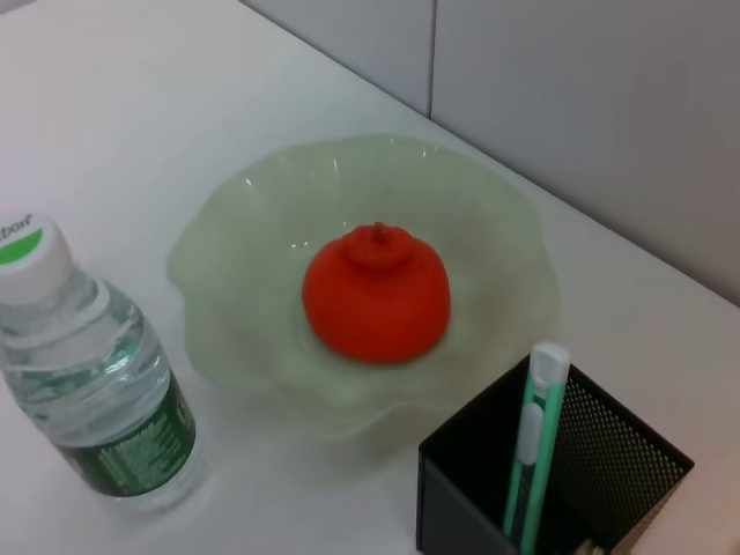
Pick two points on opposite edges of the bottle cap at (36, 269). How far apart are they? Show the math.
Actual size ≈ 3.1 cm
Edge pixels: (36, 302), (37, 214)
Size in pixels = √((37 − 36)² + (302 − 214)²) = 88 px
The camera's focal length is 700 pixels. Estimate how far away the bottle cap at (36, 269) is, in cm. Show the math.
Distance from the camera = focal length × actual size / size in pixels = 700 × 3.1 / 88 = 24.7 cm
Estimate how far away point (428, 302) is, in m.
0.395
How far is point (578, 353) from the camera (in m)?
0.420
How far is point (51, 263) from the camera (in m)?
0.243
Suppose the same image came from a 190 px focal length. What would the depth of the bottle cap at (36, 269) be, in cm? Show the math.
Distance from the camera = focal length × actual size / size in pixels = 190 × 3.1 / 88 = 6.7 cm
